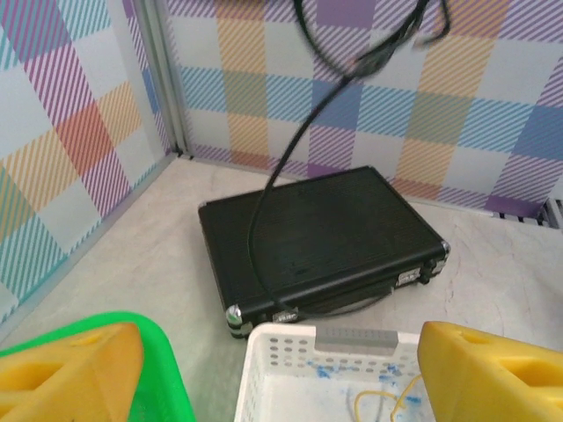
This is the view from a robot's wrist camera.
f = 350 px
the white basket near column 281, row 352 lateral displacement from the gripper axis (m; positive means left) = -0.005
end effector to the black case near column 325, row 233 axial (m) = 0.335
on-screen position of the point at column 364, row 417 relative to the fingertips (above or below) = below
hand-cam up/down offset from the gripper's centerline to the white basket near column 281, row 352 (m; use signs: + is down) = +0.216
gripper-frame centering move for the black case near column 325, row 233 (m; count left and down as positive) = -0.066, +0.156
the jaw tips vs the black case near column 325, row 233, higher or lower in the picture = lower
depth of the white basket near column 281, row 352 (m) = 0.359
